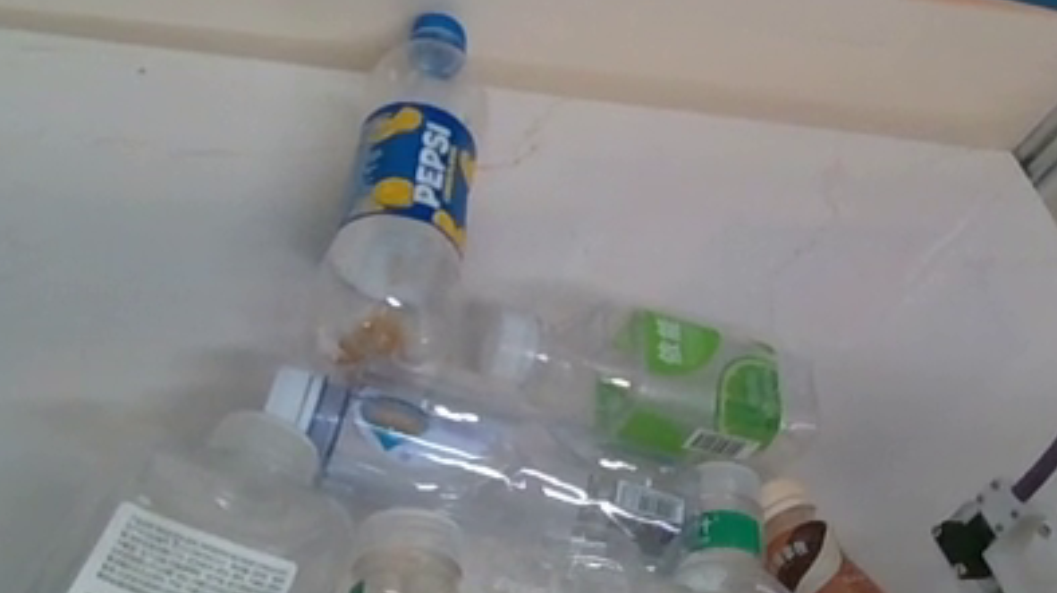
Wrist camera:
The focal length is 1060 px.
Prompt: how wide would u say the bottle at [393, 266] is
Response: 5.1 cm

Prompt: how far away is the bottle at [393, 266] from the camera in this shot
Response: 44.2 cm

